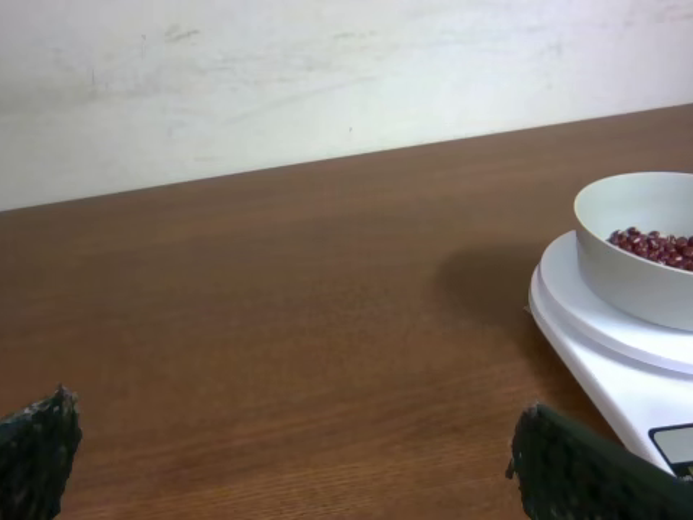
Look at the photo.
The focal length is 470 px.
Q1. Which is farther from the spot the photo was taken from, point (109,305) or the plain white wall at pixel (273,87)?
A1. The plain white wall at pixel (273,87) is more distant.

